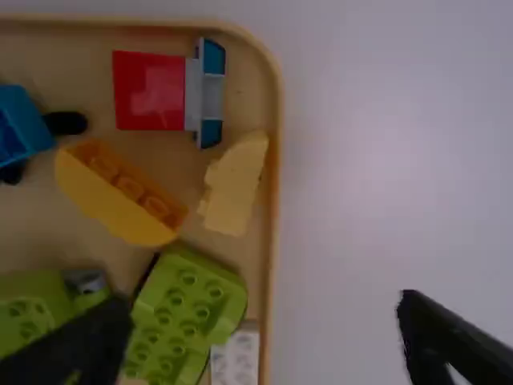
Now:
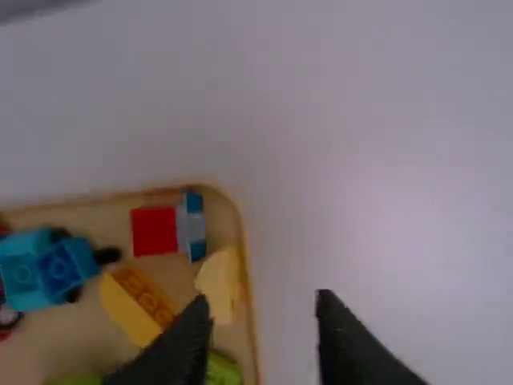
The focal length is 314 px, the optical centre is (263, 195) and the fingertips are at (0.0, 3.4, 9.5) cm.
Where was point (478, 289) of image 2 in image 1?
out of view
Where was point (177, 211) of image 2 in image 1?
[187, 66]
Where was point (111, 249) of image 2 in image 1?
[73, 113]
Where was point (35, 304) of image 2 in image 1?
out of view
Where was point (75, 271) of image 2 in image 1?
[15, 137]
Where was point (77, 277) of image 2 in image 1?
[20, 147]
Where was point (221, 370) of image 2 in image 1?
[228, 285]
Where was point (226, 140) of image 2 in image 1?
out of view
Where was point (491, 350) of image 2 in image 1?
out of view
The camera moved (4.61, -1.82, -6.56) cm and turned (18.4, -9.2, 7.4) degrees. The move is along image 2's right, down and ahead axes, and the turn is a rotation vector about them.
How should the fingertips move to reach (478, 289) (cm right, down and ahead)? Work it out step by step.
Match in image 1: out of view, so can't triangulate
Estimated depth ≈ 21.0 cm
Right of the camera ≈ 14.6 cm
Down from the camera ≈ 6.3 cm
From the fingertips = (right, down, depth) - fingertips = (14.6, 6.3, 21.0) - (0.0, 3.4, 9.5) = (14.6, 2.9, 11.5) cm
Between the fingers? no
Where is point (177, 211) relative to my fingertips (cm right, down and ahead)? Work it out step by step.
Match in image 1: (187, 66)
Lens distortion: small
Without the rotation = (187, 66) rotated by (-18.4, 9.2, -7.4) degrees = (234, 182)
Shift in x = 234 - 177 = 57 px
Pixels from centre = 234 - 263 = -29 px
Depth = (focal length × move right - pixels from centre × move ahead) / shift = (314 × 4.61 - (-29) × (-6.56)) / 57 = (1447.54 - 190.24) / 57 = 1257.3 / 57 = 22.1 cm
Right of the camera = (x - centre x) × depth / focal length = (177 - 263) × 22.1 / 314 = -6.1 cm
Down from the camera = (y - centre y) × depth / focal length = (211 - 195) × 22.1 / 314 = 1.1 cm
From the fingertips = (right, down, depth) - fingertips = (-6.1, 1.1, 22.1) - (0.0, 3.4, 9.5) = (-6.1, -2.3, 12.6) cm
Between the fingers? no
